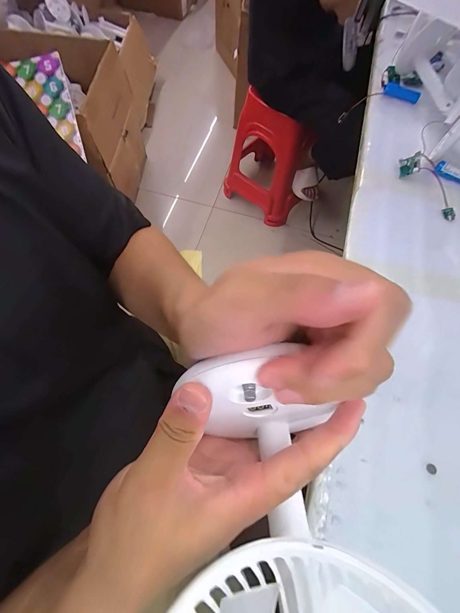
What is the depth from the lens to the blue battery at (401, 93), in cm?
54.3
